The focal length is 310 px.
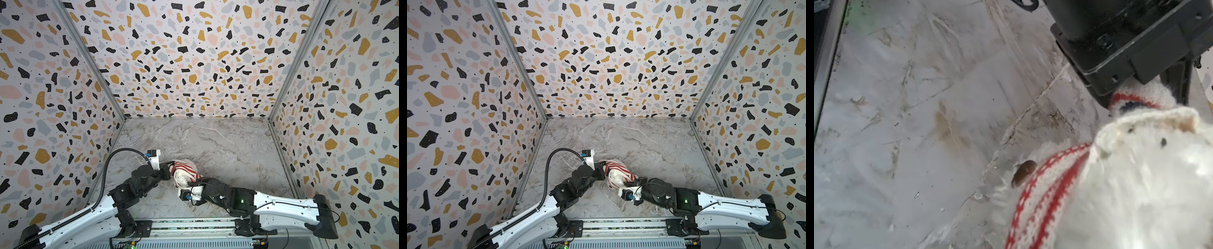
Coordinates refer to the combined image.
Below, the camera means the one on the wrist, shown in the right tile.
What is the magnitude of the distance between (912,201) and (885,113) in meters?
0.09

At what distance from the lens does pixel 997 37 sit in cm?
45.1

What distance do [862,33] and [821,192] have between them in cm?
15.7

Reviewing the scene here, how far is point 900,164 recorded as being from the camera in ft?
1.08

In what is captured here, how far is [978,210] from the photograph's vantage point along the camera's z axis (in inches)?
13.32

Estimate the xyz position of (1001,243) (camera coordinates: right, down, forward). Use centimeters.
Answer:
(-0.8, 11.0, 33.4)

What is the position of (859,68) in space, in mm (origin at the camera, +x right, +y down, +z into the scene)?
(-143, -54, 352)

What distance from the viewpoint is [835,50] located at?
0.35 metres

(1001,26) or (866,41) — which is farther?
(1001,26)

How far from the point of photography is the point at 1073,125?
1.451 feet

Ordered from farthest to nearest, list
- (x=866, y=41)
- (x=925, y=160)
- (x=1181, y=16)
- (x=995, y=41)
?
(x=995, y=41) > (x=866, y=41) > (x=925, y=160) > (x=1181, y=16)

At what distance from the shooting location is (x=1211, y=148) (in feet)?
0.27

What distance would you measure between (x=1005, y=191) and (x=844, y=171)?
0.464ft

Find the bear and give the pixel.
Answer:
(1135, 212)

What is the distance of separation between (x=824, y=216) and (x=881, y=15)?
204 millimetres

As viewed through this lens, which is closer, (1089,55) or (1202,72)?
(1089,55)

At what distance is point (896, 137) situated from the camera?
33.8 cm

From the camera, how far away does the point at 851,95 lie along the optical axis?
0.34 m
